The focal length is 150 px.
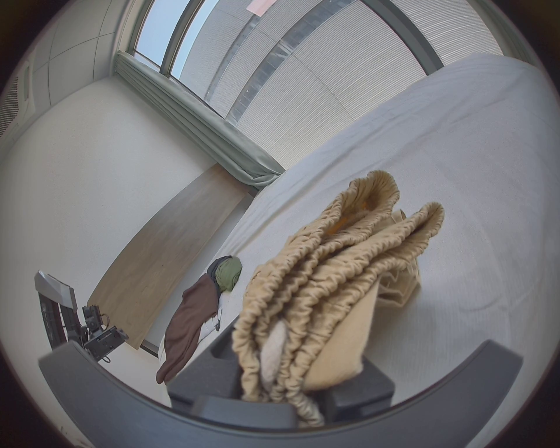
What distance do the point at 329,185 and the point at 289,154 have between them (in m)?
0.917

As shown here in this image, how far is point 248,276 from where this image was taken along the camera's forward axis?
1.284 ft

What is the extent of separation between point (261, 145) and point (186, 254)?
102.3 cm

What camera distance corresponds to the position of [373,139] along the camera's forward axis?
0.370 meters

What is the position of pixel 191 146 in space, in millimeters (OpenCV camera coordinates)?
(-803, -705, 1158)

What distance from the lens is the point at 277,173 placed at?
4.029 feet

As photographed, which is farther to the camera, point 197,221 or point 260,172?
point 260,172

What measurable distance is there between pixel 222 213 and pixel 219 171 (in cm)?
39.6

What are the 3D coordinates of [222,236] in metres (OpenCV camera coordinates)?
(-0.415, 0.084, 1.055)

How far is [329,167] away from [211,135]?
42.07 inches

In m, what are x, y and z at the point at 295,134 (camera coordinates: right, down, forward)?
(0.123, -0.673, 1.031)

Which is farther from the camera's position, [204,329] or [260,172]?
[260,172]

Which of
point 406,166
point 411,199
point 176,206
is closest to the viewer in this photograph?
point 411,199

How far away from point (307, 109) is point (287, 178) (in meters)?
0.521

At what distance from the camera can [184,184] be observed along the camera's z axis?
102.6 centimetres

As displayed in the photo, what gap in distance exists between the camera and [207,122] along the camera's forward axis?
0.985 m

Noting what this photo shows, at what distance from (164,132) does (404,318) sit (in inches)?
68.54

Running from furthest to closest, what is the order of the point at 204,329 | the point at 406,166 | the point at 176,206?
the point at 176,206 > the point at 204,329 > the point at 406,166

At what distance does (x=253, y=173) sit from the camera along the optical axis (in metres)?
1.215

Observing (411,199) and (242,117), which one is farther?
(242,117)

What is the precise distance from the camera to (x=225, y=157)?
3.737ft

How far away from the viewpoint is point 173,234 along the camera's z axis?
84.6cm

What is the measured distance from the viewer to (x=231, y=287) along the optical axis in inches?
15.94
